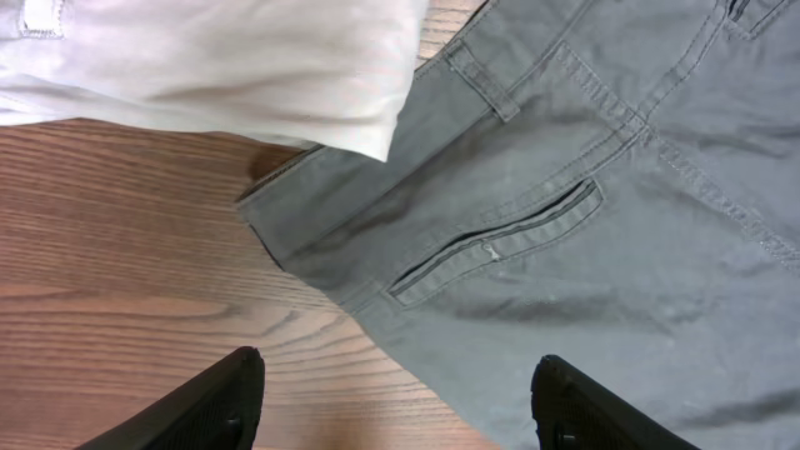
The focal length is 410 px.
Robot, how far forward along the tool axis is the cream garment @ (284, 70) from your fingertips? I need it in centimetres.
Answer: approximately 10.9 cm
Which direction along the image's vertical axis must the gripper shift to point at the cream garment?
Answer: up
What distance along the pointing axis separates the jaws from the waistband? I need it in centimetres.
Answer: approximately 14.7 cm
Gripper needs to go left or right to reach the cream garment?
Answer: left
Does the hand's line of travel pass the waistband at a distance of 2 cm or less?
Answer: no
